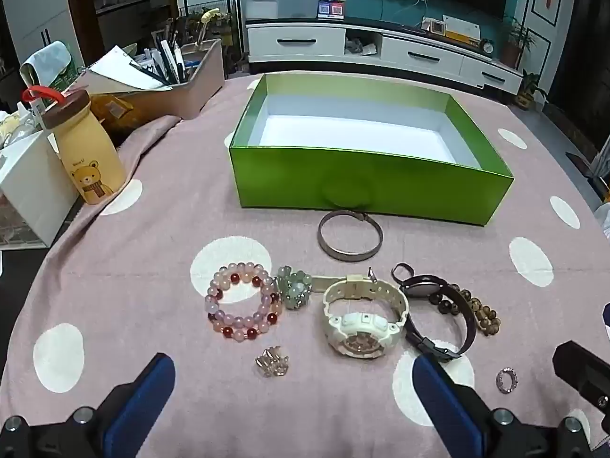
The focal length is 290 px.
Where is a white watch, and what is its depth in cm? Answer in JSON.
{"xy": [356, 334], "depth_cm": 17.8}
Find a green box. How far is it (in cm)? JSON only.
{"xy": [316, 139], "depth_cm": 35.2}
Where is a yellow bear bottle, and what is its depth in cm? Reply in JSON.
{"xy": [91, 161], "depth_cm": 26.0}
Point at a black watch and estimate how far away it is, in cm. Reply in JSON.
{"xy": [416, 286], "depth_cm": 21.0}
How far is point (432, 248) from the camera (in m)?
0.258
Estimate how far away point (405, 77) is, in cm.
154.3
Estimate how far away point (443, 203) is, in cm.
25.6
